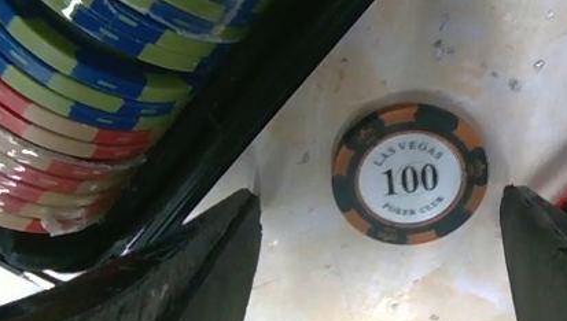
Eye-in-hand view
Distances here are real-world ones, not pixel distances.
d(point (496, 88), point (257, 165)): 6.2 centimeters
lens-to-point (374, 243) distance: 16.1 centimeters
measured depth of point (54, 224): 11.1 centimeters
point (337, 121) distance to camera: 14.5 centimeters
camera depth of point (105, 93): 9.6 centimeters
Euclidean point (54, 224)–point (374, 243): 8.1 centimeters
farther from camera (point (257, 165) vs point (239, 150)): point (257, 165)
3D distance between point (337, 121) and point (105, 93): 6.3 centimeters
